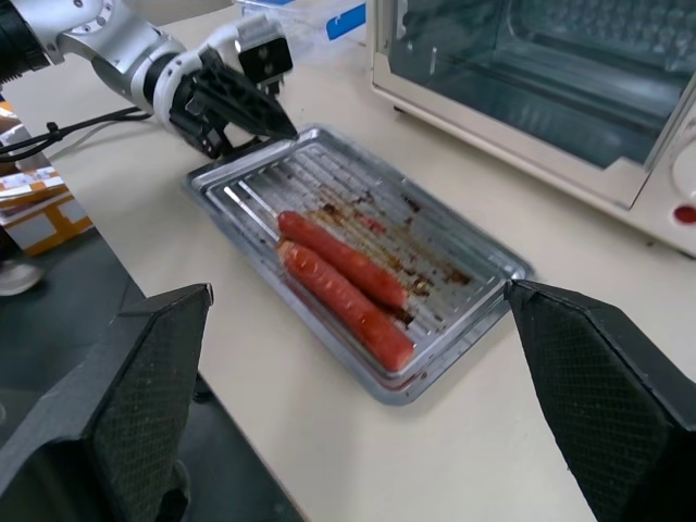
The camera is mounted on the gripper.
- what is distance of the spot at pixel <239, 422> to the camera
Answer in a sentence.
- The spot at pixel <239, 422> has a depth from the camera of 0.232 m.
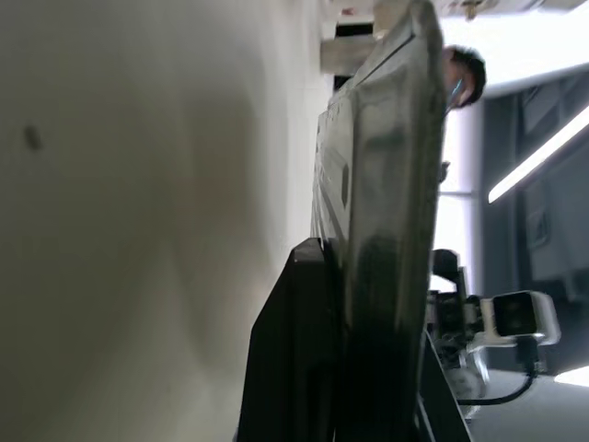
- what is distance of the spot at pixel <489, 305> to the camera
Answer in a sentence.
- The spot at pixel <489, 305> has a depth from the camera of 0.393 m.
